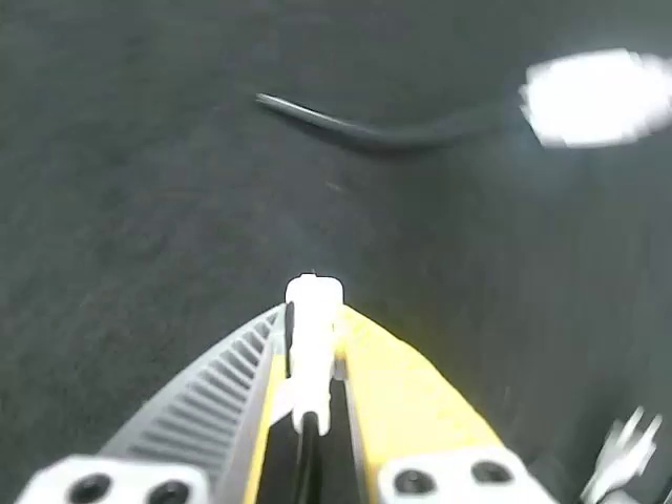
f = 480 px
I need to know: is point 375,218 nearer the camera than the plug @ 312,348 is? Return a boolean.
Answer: false
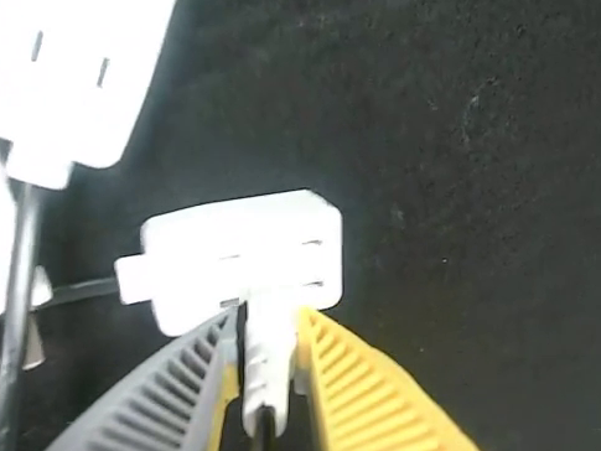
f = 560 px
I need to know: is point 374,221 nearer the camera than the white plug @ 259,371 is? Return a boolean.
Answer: false
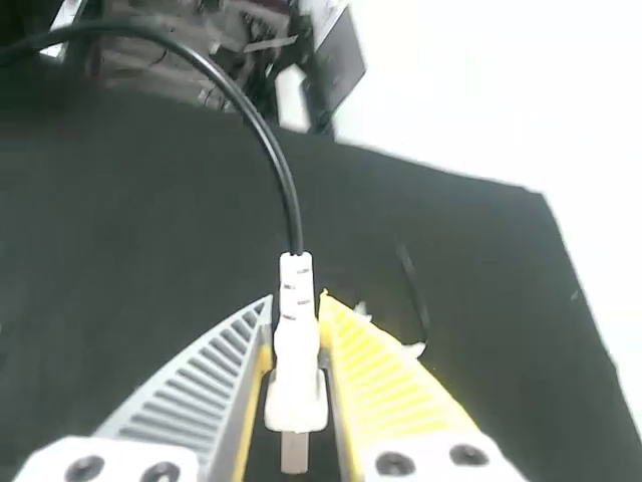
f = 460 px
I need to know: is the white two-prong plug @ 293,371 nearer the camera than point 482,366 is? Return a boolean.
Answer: true
